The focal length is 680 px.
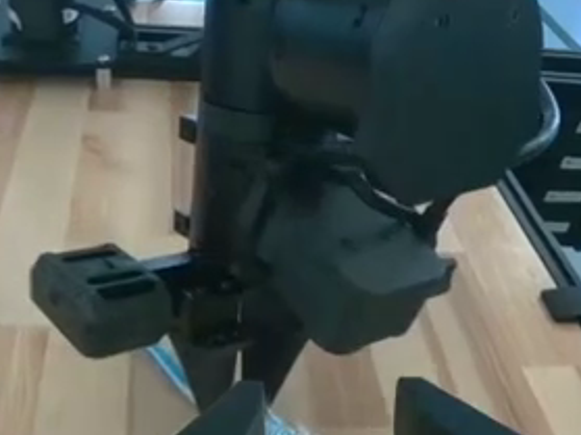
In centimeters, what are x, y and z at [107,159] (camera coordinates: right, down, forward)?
(-13.4, -4.2, 49.6)

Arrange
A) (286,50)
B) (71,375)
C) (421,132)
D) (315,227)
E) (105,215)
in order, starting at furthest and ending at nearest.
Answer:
1. (105,215)
2. (71,375)
3. (315,227)
4. (286,50)
5. (421,132)

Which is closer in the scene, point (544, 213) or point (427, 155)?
point (427, 155)

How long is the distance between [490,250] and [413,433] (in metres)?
0.391

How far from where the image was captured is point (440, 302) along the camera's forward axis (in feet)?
1.374

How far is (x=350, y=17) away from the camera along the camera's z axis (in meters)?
0.191

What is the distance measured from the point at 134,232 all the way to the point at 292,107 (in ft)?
0.769

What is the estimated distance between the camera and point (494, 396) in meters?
0.363

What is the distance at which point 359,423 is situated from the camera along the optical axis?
33.7 cm

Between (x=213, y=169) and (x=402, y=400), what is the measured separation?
17.4 cm

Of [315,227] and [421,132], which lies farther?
[315,227]

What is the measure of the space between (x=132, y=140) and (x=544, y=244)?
12.32 inches

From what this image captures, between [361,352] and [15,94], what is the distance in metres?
0.362

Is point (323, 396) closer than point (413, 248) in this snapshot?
No

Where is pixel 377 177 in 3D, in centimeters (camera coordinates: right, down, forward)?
(2.4, -1.1, 19.1)

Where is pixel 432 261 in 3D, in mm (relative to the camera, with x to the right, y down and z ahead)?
(52, 17, 251)

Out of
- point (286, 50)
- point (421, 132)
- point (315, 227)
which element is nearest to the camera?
point (421, 132)

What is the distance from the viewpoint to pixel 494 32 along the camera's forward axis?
7.49 inches

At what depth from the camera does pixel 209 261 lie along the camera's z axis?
27.3 cm

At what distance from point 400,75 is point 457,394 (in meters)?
0.232

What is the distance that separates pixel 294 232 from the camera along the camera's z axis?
25.0 cm

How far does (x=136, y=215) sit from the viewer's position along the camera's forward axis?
44.9 cm

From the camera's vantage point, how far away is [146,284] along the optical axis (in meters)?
0.242
